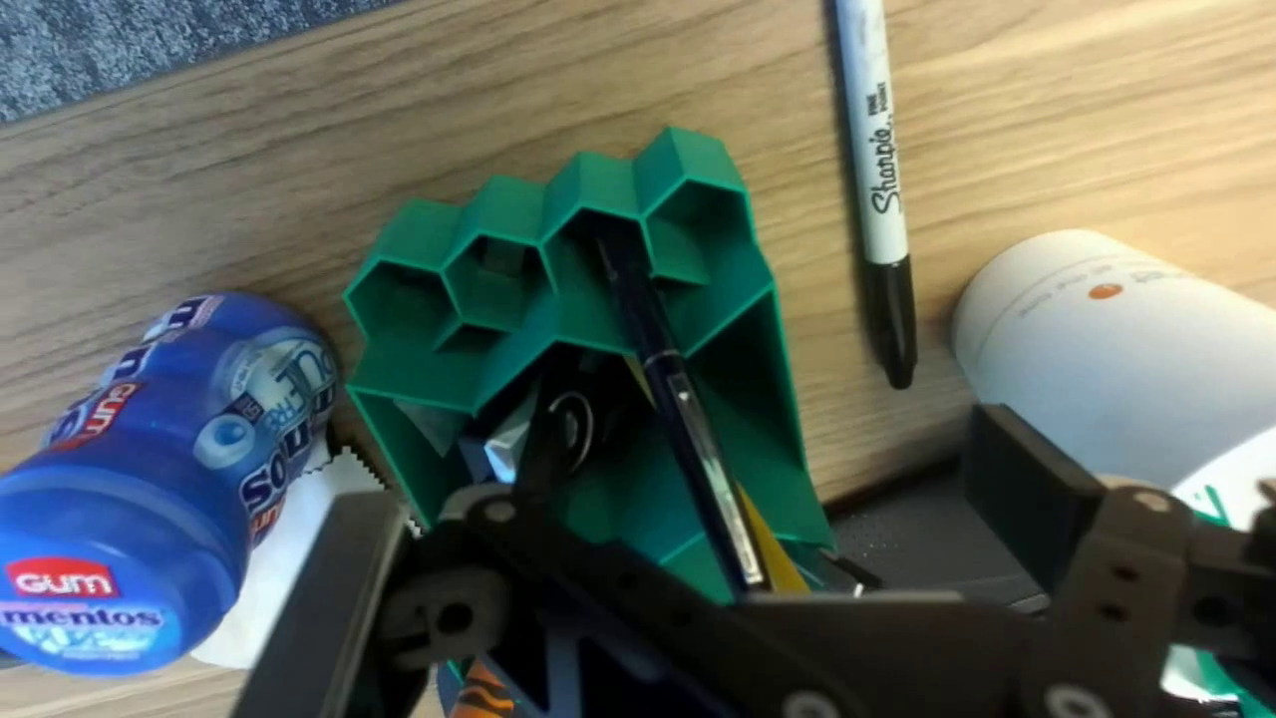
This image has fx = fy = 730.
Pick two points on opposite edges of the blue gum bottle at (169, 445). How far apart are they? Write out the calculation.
Physical span ≈ 10.2 cm
Edge pixels: (47, 667), (253, 295)
Span in the image = √((253 - 47)² + (667 - 295)²) = 425 px
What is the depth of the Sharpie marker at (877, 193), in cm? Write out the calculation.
Physical span ≈ 1.3 cm
Edge pixels: (851, 196), (900, 191)
Span in the image = √((900 - 851)² + (196 - 191)²) = 49 px
Distance = focal length · physical span / span in the image = 730 · 1.3 / 49 = 19.4 cm
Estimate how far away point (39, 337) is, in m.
0.229
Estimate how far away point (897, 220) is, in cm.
20.8
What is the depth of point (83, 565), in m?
0.143
